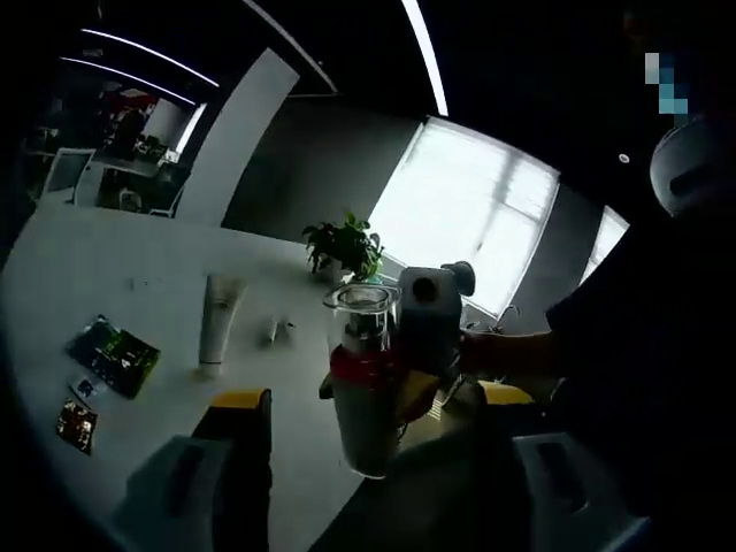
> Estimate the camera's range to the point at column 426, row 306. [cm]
The range from the camera to the point at column 426, row 306 is 22.8 centimetres.
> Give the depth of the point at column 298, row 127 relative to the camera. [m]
The point at column 298, row 127 sits 3.088 metres from the camera.
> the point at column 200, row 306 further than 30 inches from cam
No.
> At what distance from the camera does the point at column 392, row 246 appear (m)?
In camera coordinates, the point at column 392, row 246 has a depth of 2.658 metres.
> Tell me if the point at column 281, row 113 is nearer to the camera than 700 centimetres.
Yes.
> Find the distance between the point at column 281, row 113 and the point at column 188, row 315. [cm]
The point at column 188, row 315 lies at a distance from the point at column 281, row 113 of about 418.1 centimetres.
